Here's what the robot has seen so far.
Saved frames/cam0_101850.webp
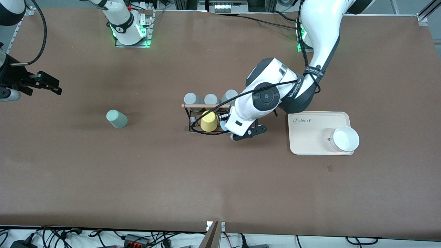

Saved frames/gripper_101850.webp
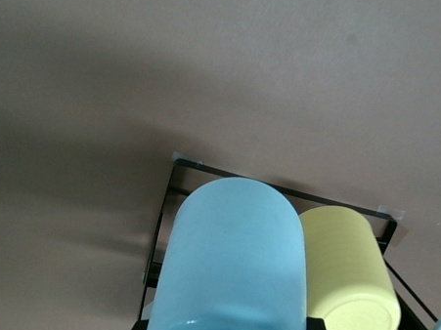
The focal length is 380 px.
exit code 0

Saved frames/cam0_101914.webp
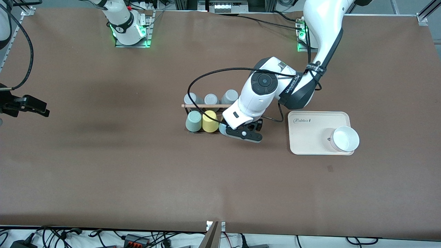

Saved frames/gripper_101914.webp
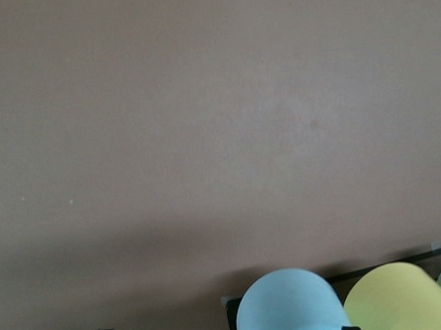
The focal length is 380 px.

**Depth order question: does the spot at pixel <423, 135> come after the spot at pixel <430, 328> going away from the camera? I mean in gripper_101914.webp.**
Yes.

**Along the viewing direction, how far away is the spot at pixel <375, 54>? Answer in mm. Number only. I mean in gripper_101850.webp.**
325

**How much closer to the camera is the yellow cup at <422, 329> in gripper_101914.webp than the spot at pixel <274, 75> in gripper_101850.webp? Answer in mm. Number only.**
133

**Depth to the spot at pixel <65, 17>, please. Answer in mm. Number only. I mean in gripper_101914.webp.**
343

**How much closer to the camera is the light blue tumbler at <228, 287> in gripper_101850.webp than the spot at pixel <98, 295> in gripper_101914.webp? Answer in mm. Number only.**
215

